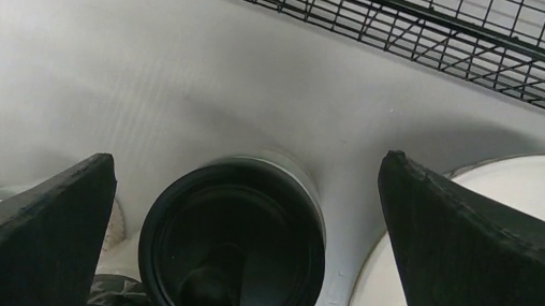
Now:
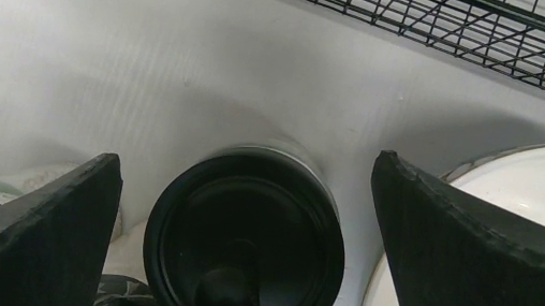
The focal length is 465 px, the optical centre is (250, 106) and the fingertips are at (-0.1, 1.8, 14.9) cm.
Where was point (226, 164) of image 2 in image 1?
[218, 173]
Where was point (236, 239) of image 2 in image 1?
[224, 243]
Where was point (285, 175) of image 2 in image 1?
[273, 185]
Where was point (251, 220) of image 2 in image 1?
[238, 225]
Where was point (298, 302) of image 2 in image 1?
[283, 302]
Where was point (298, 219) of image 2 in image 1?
[283, 225]
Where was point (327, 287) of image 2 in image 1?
[309, 289]
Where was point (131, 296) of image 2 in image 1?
[127, 294]
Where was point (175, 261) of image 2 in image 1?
[167, 262]
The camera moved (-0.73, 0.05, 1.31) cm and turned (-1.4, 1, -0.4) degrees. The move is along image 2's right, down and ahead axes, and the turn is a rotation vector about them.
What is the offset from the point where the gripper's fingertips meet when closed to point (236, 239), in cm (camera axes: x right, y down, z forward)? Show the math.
Match in image 1: (224, 243)
Lens distortion: small
Without the rotation = (224, 243) rotated by (1.4, -1, 0.4) degrees = (215, 231)
Parallax in x = 215 - 236 = -21 px
Pixels from centre = 215 - 250 = -35 px
Depth = (focal length × move right - pixels from centre × move ahead) / parallax = (465 × (-0.73) - (-35) × 1.31) / (-21) = (-339.45 - (-45.85)) / (-21) = -293.6 / (-21) = 14.0 cm
Right of the camera = (x - centre x) × depth / focal length = (236 - 250) × 14.0 / 465 = -0.4 cm
Down from the camera = (y - centre y) × depth / focal length = (239 - 106) × 14.0 / 465 = 4.0 cm
Offset = (right, down, depth) - fingertips = (-0.4, 4.0, 14.0) - (-0.1, 1.8, 14.9) = (-0.3, 2.2, -0.9) cm
If I closed now, would that point be between the fingertips? yes
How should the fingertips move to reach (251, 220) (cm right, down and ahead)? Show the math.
Match in image 1: (238, 225)
Lens distortion: small
Without the rotation = (238, 225) rotated by (1.4, -1, 0.4) degrees = (229, 213)
Parallax in x = 229 - 251 = -22 px
Pixels from centre = 229 - 250 = -21 px
Depth = (focal length × move right - pixels from centre × move ahead) / parallax = (465 × (-0.73) - (-21) × 1.31) / (-22) = (-339.45 - (-27.51)) / (-22) = -311.94 / (-22) = 14.2 cm
Right of the camera = (x - centre x) × depth / focal length = (251 - 250) × 14.2 / 465 = 0.0 cm
Down from the camera = (y - centre y) × depth / focal length = (220 - 106) × 14.2 / 465 = 3.5 cm
Offset = (right, down, depth) - fingertips = (0.0, 3.5, 14.2) - (-0.1, 1.8, 14.9) = (0.1, 1.7, -0.7) cm
If I closed now, would that point be between the fingertips? yes
